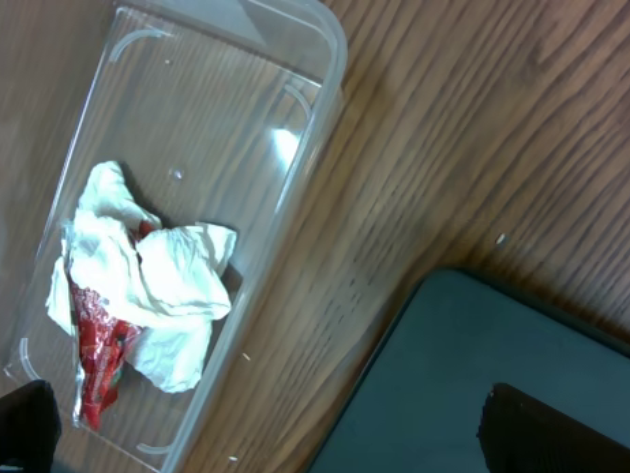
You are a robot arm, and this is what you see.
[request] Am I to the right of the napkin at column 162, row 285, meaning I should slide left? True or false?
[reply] True
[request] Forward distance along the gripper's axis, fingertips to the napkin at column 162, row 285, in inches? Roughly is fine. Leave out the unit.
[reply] 6
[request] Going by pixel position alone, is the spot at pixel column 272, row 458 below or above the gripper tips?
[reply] Below
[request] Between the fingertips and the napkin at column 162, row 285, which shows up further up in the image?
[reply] The napkin at column 162, row 285
